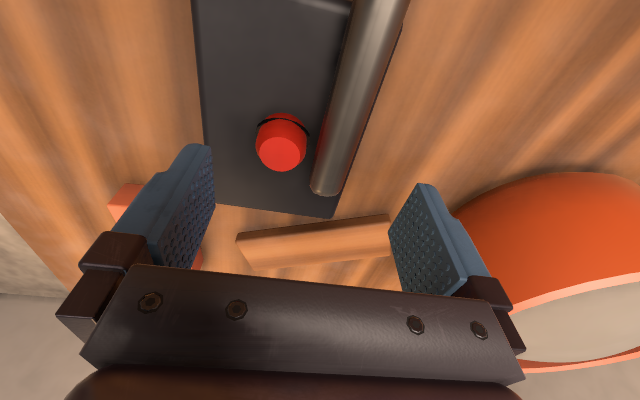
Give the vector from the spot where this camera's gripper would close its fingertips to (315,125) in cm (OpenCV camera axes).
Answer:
(0.1, -3.8, 1.1)

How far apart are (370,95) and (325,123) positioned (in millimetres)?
25

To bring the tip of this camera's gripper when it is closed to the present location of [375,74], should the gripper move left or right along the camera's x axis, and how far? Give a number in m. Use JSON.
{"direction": "right", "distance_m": 0.026}

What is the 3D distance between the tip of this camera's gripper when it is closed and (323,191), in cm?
1.8

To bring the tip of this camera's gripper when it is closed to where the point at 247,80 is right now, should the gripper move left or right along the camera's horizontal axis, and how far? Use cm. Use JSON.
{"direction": "left", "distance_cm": 3.1}

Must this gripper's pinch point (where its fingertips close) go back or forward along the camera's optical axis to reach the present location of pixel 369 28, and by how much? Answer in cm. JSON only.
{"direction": "back", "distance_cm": 3.6}

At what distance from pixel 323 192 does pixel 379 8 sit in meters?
0.09

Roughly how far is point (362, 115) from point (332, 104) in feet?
0.05

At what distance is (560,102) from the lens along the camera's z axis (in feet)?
0.54

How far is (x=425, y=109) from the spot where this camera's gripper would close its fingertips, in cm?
9.5

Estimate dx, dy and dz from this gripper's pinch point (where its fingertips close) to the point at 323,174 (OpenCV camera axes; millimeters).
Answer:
(6, -11, 9)

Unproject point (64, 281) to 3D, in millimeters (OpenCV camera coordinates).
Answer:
(-294, 94, 302)

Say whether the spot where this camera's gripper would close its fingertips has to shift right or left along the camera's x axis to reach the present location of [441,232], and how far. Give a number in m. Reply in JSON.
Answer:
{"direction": "right", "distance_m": 0.052}

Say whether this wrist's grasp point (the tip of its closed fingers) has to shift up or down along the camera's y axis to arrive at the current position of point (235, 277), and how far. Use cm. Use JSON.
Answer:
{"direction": "down", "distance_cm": 2.1}

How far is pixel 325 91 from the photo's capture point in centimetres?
13.0

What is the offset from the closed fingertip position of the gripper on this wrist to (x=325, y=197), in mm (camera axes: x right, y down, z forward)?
(8, 1, 47)

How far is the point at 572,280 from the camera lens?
14.1cm

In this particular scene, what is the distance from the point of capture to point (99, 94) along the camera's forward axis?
15.7 cm

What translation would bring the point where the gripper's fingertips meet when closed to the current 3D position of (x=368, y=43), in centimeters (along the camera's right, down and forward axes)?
(2.2, -5.6, -3.3)

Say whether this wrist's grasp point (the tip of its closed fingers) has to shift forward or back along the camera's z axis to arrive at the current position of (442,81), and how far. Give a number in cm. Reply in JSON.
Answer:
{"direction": "forward", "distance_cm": 2.3}
